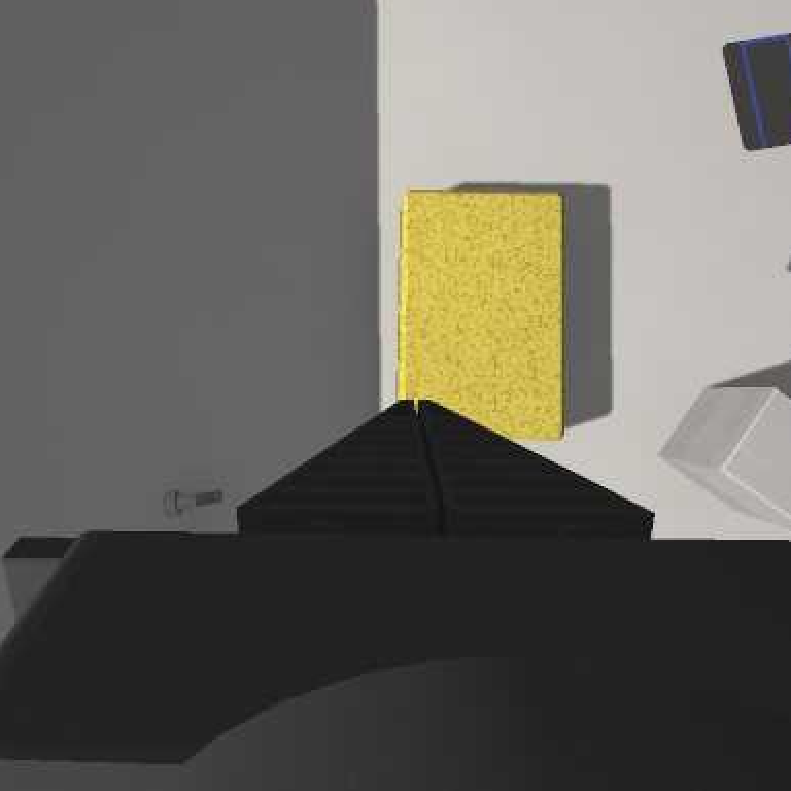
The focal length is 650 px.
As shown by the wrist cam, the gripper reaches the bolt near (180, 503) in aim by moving down.
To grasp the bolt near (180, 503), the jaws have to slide left.
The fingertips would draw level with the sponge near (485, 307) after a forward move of 133 mm.
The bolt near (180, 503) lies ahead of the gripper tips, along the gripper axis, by 114 mm.
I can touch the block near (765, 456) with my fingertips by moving 139 mm right, 55 mm down and 86 mm forward.
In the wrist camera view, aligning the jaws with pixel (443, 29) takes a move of 23 mm right and 109 mm up.
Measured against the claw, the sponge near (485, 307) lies right.
